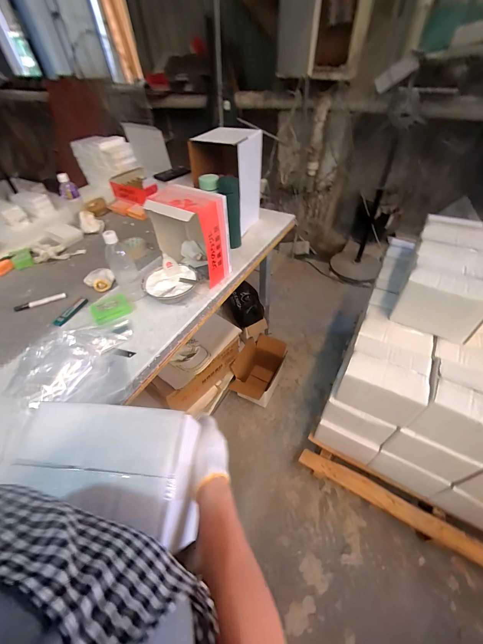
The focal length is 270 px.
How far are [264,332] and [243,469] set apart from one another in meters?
0.66

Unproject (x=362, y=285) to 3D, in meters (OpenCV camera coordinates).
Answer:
(0.914, -0.280, 2.009)

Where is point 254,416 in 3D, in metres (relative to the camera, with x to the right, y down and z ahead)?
(0.068, 0.482, 1.357)

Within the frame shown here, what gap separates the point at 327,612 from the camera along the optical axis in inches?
34.51

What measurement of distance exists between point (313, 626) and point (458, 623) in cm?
45.5

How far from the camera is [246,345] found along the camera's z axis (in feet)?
4.63

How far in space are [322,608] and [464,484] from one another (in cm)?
62.3

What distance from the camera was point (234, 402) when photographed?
4.564 feet

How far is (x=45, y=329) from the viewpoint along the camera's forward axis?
0.75 m

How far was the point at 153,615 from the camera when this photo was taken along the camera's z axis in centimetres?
16.4

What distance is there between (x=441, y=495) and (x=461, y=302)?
2.274ft

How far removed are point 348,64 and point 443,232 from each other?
167.3 centimetres

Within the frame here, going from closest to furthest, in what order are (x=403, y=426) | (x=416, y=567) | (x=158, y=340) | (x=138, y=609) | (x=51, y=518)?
(x=138, y=609) → (x=51, y=518) → (x=158, y=340) → (x=403, y=426) → (x=416, y=567)

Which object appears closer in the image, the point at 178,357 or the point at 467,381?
the point at 467,381

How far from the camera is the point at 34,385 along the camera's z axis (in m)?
0.56

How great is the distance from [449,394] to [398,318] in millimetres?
288

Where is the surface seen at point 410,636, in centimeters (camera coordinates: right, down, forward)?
(52.8, 98.3, 83.1)

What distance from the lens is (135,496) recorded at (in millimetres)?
310

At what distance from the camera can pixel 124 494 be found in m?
0.31

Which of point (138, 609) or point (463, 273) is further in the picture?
point (463, 273)

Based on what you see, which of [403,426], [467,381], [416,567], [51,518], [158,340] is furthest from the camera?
[416,567]

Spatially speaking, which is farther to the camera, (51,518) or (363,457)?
(363,457)

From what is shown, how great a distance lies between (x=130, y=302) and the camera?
0.79m
